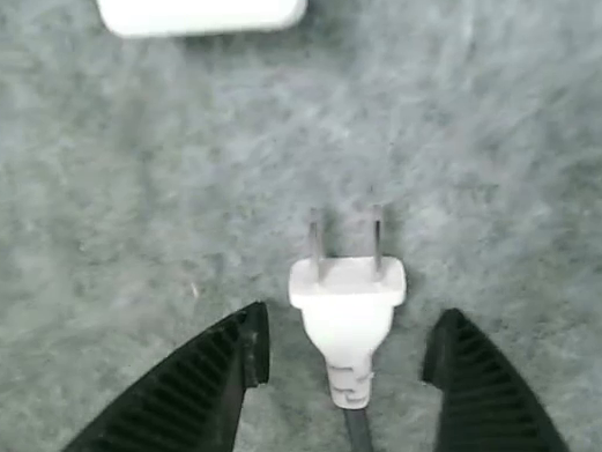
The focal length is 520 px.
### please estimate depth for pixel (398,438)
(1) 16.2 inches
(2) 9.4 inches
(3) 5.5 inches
3

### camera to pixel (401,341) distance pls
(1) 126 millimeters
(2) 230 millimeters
1

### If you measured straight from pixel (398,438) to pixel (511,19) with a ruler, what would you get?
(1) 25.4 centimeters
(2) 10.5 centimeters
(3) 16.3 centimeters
2

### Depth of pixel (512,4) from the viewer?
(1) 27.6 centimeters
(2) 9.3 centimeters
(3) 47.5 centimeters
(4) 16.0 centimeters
2

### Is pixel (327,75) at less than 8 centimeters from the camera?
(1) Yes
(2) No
2

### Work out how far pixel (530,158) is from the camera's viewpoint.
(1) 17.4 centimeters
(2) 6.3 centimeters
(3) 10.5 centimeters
3

